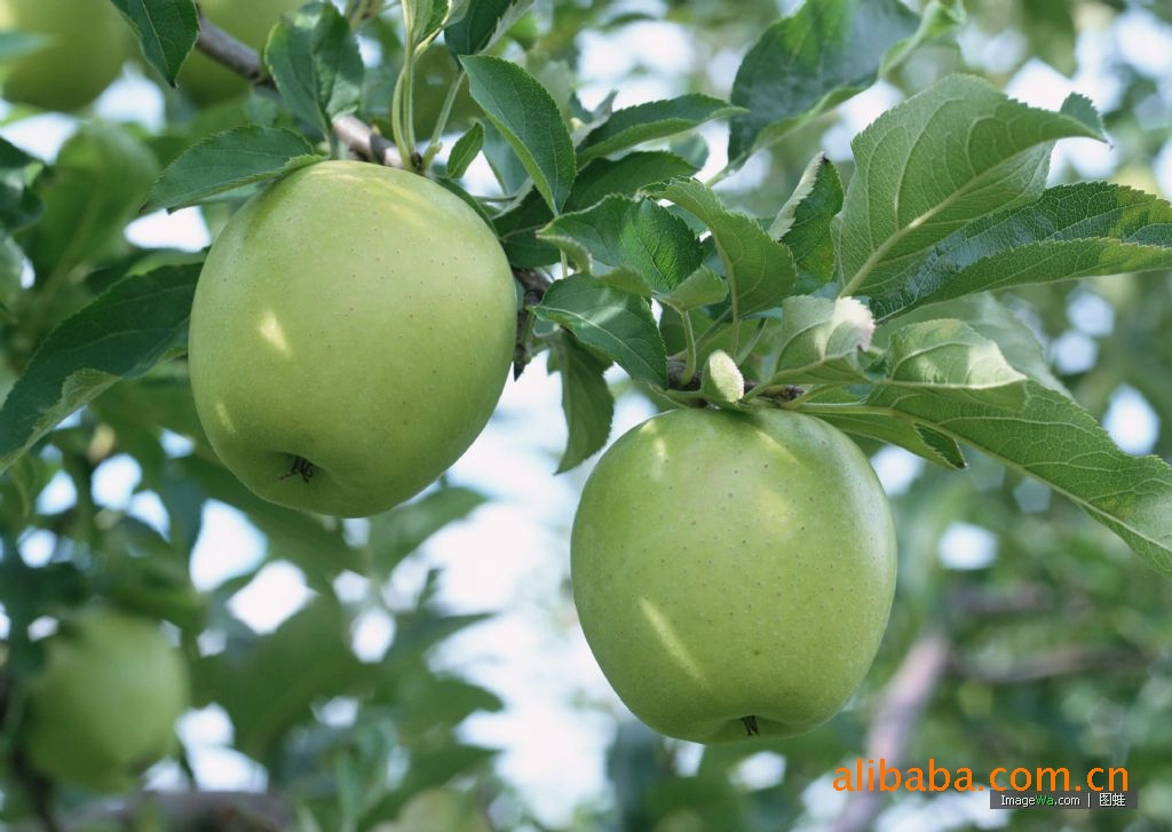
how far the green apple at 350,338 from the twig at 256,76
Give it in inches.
6.5 in

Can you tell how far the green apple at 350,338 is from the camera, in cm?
40.9 cm

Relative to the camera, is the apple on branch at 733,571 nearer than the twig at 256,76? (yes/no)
yes

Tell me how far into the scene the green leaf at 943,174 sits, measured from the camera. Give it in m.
0.423 m

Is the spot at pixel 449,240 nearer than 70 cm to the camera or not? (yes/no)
yes

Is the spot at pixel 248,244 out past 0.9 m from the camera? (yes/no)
no

